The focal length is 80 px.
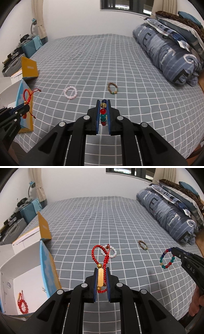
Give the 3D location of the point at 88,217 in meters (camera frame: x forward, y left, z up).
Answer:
(0.584, 0.106, 0.273)

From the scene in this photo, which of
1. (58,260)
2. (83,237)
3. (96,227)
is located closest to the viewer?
(58,260)

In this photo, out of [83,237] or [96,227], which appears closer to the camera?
[83,237]

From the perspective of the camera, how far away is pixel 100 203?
79.3 cm

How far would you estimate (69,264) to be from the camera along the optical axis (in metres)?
0.30

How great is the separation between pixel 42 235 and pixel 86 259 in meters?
0.21

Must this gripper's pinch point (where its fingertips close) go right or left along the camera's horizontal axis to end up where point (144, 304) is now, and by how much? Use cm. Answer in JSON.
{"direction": "right", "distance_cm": 3.5}

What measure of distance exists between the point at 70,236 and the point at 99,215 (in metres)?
0.33

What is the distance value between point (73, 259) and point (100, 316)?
243 millimetres

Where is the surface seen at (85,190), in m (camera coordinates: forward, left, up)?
(0.821, 0.218, 0.855)

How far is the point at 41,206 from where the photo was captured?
78.9 centimetres

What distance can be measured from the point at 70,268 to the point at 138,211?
85.4cm

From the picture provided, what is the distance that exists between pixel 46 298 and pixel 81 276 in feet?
0.57

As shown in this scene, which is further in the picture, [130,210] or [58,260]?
[130,210]

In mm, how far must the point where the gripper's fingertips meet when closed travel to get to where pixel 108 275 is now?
37

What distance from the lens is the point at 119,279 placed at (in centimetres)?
26.2

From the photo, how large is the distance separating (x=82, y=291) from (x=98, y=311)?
0.19 m

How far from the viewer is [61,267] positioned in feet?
0.94

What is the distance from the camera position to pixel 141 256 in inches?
12.89

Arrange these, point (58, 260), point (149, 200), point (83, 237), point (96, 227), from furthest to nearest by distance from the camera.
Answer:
point (149, 200) > point (96, 227) > point (83, 237) > point (58, 260)

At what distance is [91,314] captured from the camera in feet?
0.59

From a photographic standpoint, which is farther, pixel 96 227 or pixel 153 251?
pixel 96 227

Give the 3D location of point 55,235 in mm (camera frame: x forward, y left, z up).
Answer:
(435, 296, 105)

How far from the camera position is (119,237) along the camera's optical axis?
0.42 metres

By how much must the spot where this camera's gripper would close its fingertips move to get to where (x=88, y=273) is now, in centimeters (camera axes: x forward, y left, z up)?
(14.4, 4.7, -4.6)

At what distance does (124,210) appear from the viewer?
708 millimetres

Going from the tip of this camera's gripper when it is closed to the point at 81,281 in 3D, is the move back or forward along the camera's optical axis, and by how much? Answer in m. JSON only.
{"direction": "forward", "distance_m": 0.125}
